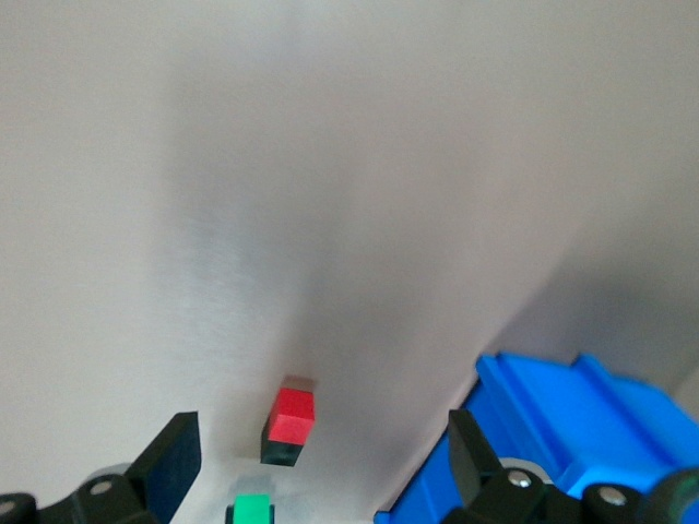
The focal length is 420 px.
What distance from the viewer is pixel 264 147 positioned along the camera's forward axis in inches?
11.73

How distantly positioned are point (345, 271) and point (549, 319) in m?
0.22

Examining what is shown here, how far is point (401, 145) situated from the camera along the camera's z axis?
0.31 meters

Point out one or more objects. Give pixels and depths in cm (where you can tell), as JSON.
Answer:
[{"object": "red cube", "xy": [293, 413], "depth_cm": 39.6}, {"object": "black cube", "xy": [282, 448], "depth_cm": 41.7}, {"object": "green cube", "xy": [252, 509]}, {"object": "bin", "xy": [568, 438], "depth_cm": 33.9}]

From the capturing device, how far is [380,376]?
16.82 inches

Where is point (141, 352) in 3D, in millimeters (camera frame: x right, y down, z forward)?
(-185, 78, 369)

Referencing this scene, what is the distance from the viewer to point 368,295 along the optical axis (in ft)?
1.23

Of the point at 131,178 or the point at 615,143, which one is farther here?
the point at 615,143

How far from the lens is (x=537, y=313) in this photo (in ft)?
1.37

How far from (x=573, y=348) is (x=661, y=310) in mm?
98

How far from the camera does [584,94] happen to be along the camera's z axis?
0.31 metres

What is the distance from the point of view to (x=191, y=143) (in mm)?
289

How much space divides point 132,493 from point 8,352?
1.112ft

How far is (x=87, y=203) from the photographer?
298 mm

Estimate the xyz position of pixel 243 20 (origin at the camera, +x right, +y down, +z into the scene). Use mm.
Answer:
(-67, -150, 258)

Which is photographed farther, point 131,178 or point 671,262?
point 671,262

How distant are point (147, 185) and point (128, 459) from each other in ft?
0.99

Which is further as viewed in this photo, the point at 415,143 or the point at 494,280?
the point at 494,280
